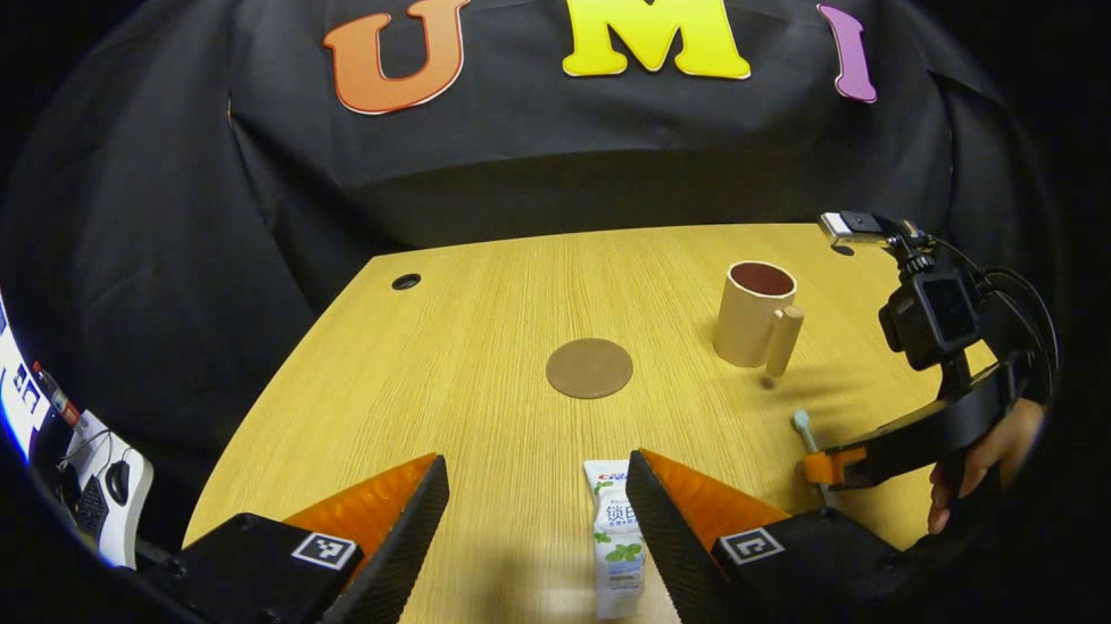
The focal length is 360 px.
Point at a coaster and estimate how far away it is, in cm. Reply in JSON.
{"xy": [590, 367], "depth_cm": 32.7}
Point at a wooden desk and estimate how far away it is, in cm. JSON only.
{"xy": [474, 352], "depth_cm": 37.0}
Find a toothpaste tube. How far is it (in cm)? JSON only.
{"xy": [618, 551], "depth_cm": 18.1}
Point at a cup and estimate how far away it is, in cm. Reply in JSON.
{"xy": [757, 300], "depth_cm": 26.2}
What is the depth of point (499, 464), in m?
0.258
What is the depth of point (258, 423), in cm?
29.1
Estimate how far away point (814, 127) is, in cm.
45.0
